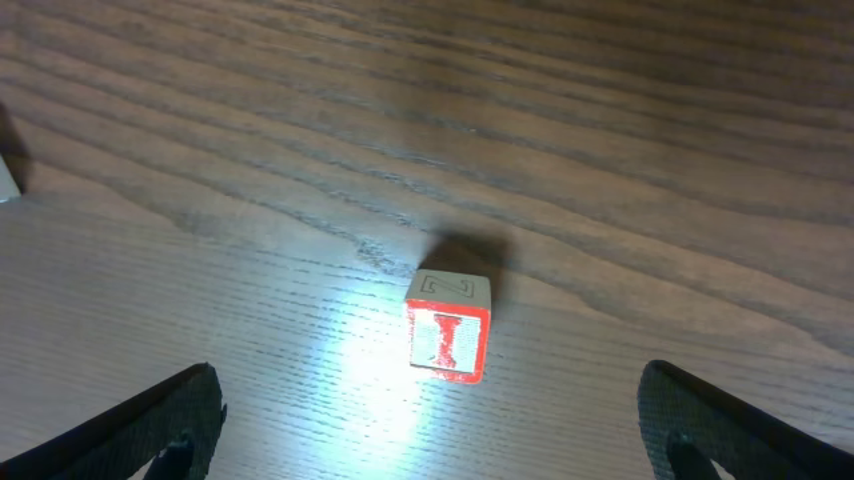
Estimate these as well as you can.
Query: Is the block at x=449, y=302 left or right of the gripper, and by how much? Answer in inches.
Result: 0.3 inches right.
Query: how far till the fingertips are even with the block at x=449, y=302
Answer in inches.
Result: 2.1 inches.
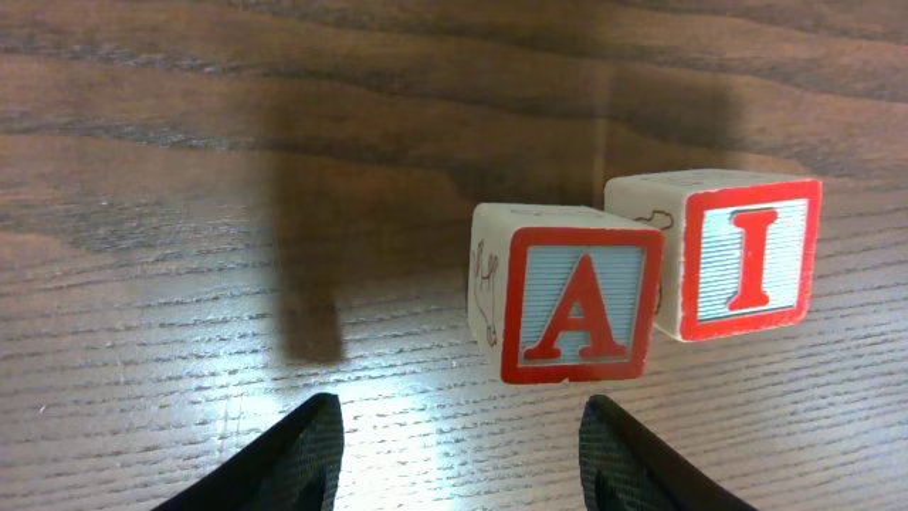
Query: Is the block at x=565, y=260 left or right of the gripper, and by how much? Answer in inches.
Result: 0.8 inches right.
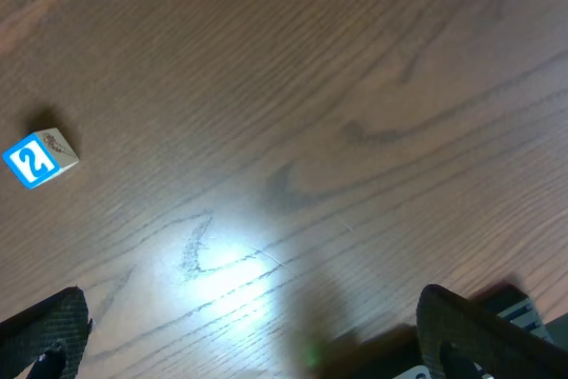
Query: Is the block left or right of the gripper, and by how much? Answer in inches.
Result: 5.5 inches left.
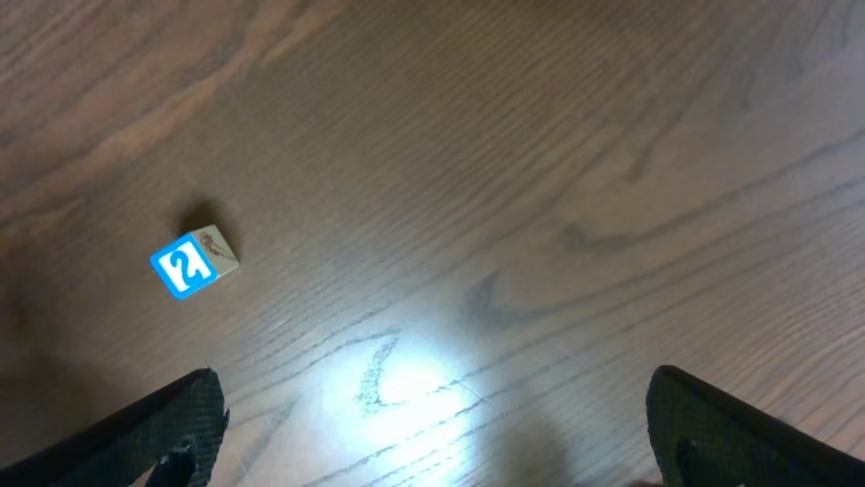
Query: Is the block at x=196, y=259 left or right of the gripper, and by how much? Answer in inches.
Result: 5.1 inches left.
